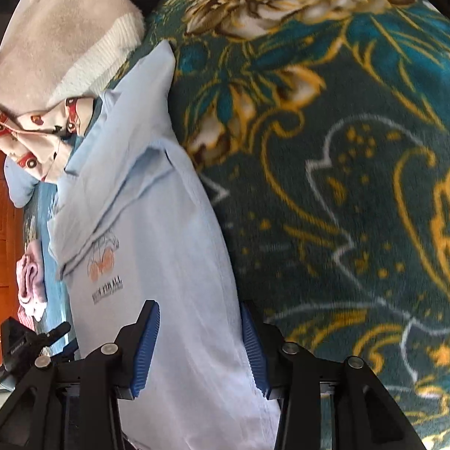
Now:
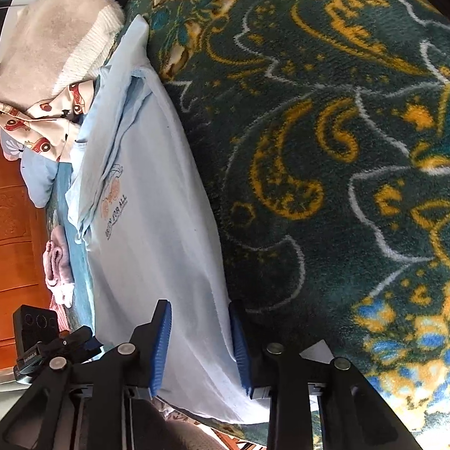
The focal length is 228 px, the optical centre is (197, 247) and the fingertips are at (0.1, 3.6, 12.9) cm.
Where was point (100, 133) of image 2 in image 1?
[95, 184]
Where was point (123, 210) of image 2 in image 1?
[117, 292]
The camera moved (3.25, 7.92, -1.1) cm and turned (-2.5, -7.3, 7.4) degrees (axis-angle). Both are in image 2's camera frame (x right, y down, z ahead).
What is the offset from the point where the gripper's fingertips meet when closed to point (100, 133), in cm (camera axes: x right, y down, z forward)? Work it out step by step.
Match in image 1: (95, 184)
Lens distortion: too large to triangulate
Depth ≈ 24.5 cm
Right of the camera ≈ -12.3 cm
Down from the camera ≈ -14.6 cm
From the fingertips = (right, down, depth) − fingertips = (-12.3, -14.6, 24.5) − (0.1, 3.6, 12.9) = (-12.4, -18.2, 11.6) cm
Would the fingertips close on that exact spot? no
